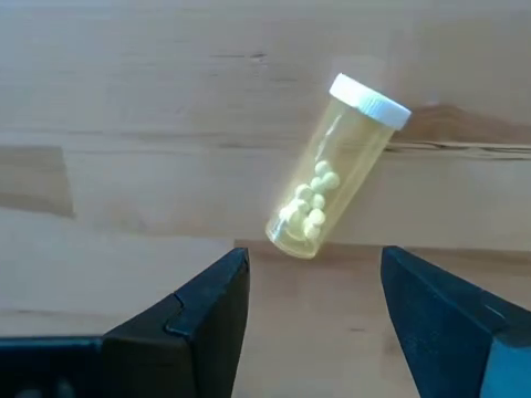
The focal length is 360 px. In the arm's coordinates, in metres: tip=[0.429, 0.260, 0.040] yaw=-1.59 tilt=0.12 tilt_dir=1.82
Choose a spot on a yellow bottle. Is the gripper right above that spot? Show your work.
Yellow bottle: at (332, 170)
Where the gripper would land: (324, 211)
Offset right in the image: about 0.003 m
Offset up in the image: about 0.016 m
Image right, in the arm's axes = (cos(yaw), sin(yaw)) = (cos(-1.59), sin(-1.59)) = (-0.019, -1.000)
Image up, in the arm's axes = (-sin(yaw), cos(yaw)) = (1.000, -0.019)
Move = offset right * image right + offset up * image up = 0.003 * (-0.019, -1.000) + 0.016 * (1.000, -0.019) = (0.016, -0.003) m
New position = tip + move = (0.429, 0.260) + (0.016, -0.003) = (0.445, 0.257) m
Length of the move = sqrt(0.016^2 + (-0.003)^2) = 0.016 m
Lined up (within 0.02 m)? 0.016 < 0.02, so yes
